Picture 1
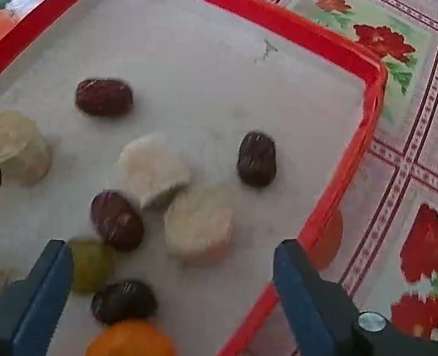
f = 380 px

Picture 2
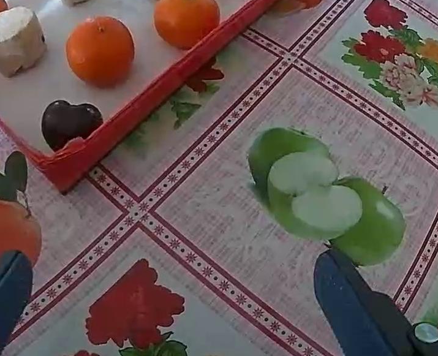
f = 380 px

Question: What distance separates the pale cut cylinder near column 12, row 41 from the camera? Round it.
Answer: 17 centimetres

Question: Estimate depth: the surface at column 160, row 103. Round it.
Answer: 19 centimetres

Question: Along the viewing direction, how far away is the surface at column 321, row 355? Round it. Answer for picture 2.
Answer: 14 centimetres

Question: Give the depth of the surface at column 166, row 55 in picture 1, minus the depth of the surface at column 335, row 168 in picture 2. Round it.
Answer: 3 centimetres

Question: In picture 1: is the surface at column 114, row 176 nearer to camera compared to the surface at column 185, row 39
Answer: yes

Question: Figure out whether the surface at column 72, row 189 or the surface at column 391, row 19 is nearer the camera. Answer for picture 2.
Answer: the surface at column 72, row 189

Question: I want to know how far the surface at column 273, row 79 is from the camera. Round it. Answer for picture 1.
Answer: 20 centimetres

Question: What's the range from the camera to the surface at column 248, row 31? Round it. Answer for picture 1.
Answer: 21 centimetres

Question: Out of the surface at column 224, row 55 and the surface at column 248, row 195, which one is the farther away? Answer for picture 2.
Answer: the surface at column 224, row 55

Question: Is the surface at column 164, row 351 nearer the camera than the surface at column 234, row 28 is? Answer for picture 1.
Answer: yes

